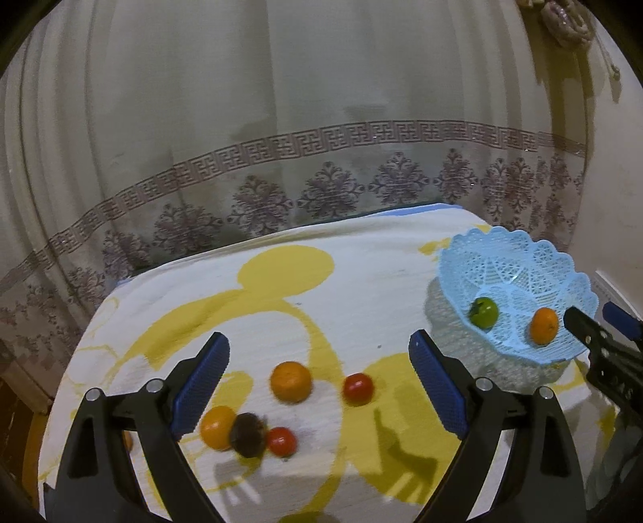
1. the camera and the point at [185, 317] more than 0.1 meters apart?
yes
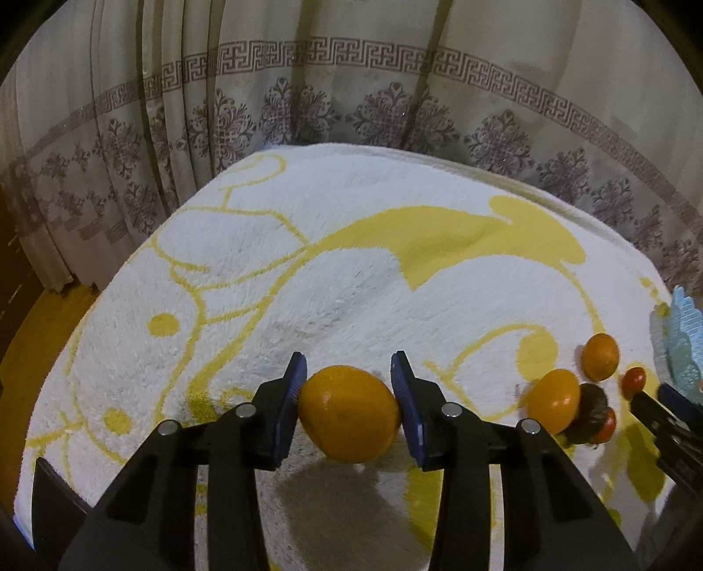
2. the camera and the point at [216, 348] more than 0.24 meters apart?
no
